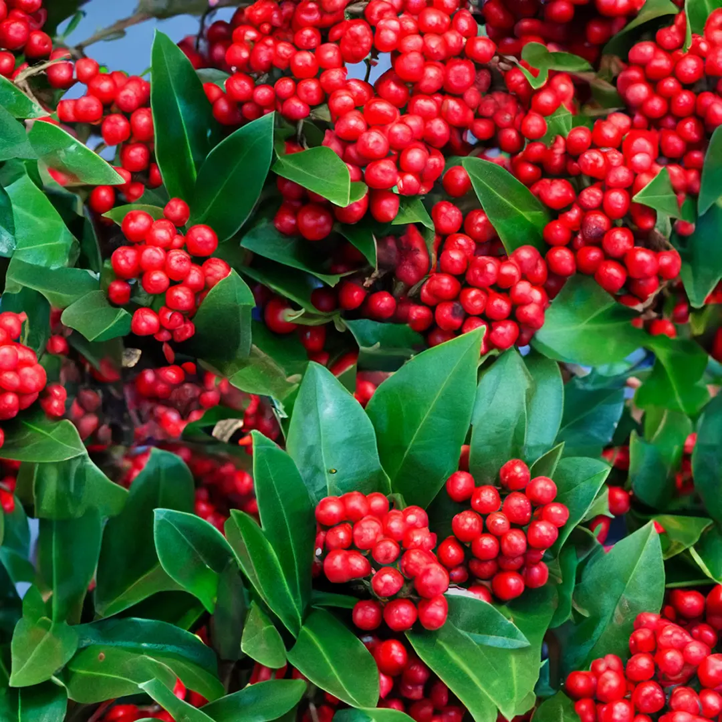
Quick check: the bunch of berries @ <505, 529> wider than 3.4 in? Answer: No
need distance the dark green leaf @ <426, 416> to the bunch of berries @ <505, 529>
(in inches) Answer: 2.1 in
Find the true width of the dark green leaf @ <426, 416>. (in inches) Answer: 1.5 in
How much does the green leaf @ <285, 514> measure along its longest side in inches? Answer: 2.6 in
